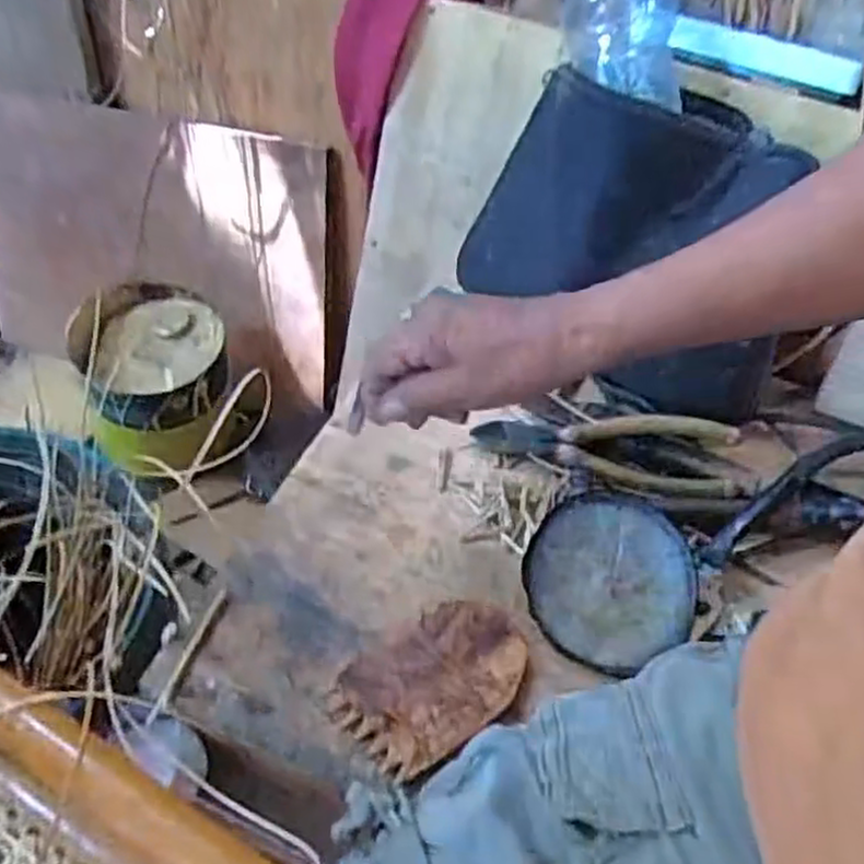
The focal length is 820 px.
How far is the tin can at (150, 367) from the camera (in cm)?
92.1
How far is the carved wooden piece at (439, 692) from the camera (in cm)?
43.6
